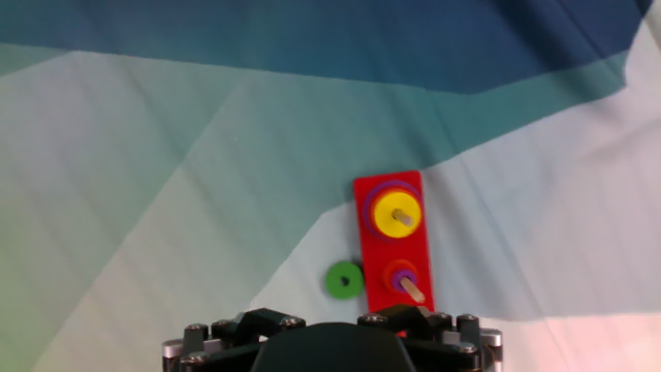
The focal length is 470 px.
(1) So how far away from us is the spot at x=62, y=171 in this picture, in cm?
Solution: Roughly 38.1 cm from the viewpoint.
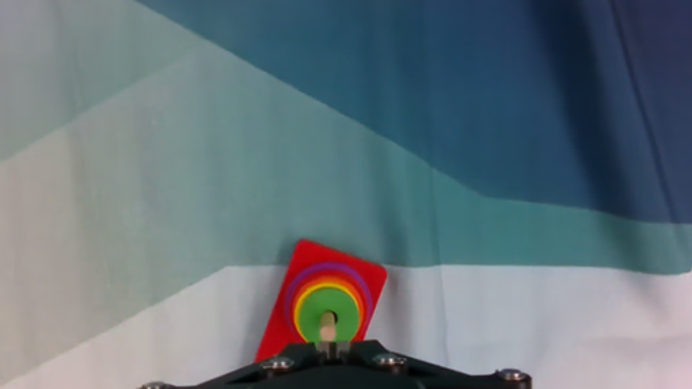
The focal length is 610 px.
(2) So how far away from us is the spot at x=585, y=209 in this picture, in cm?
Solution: Roughly 39.1 cm from the viewpoint.
